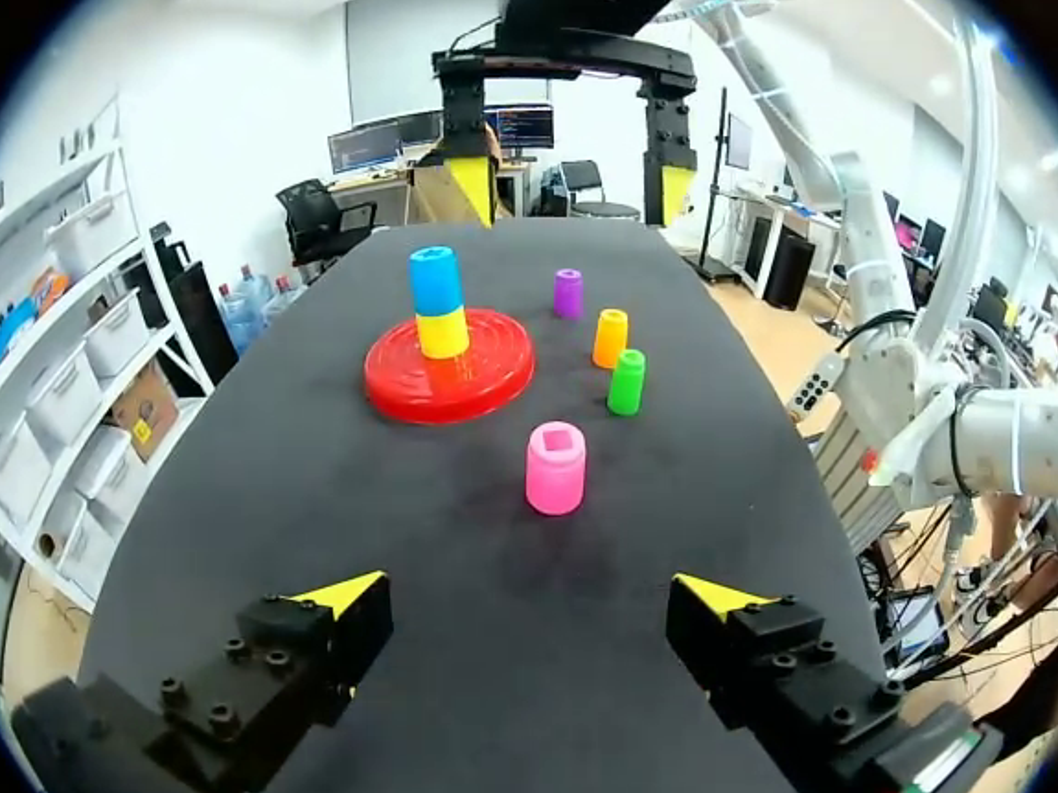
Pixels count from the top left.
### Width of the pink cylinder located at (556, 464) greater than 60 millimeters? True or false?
false

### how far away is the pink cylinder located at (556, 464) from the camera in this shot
232 millimeters

